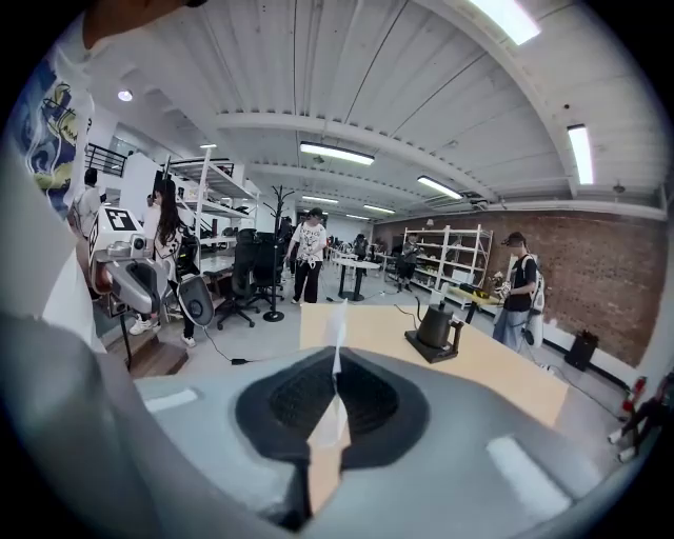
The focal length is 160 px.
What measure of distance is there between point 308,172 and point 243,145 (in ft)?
5.286

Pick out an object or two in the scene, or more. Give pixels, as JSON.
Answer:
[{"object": "tissue", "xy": [337, 321]}]

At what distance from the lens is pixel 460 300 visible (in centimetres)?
329.5

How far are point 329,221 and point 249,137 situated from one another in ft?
11.660

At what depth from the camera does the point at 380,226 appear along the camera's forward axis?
5871 millimetres

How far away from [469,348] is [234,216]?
11.122 ft

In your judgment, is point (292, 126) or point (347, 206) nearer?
point (292, 126)

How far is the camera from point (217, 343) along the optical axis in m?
1.308

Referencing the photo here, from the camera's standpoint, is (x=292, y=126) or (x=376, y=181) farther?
(x=376, y=181)

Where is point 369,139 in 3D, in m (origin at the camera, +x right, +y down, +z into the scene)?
(0.447, -1.894, 1.924)

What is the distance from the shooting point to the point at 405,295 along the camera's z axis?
12.931ft

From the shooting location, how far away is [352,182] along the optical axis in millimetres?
3838

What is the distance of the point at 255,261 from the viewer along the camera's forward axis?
181.4 cm

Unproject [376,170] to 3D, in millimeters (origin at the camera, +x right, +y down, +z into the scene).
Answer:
(858, -2237, 3203)

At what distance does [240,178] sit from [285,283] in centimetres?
259.4

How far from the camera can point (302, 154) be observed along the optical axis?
110.90 inches

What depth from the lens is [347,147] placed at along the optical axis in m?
2.462

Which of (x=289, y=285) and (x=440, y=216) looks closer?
(x=289, y=285)
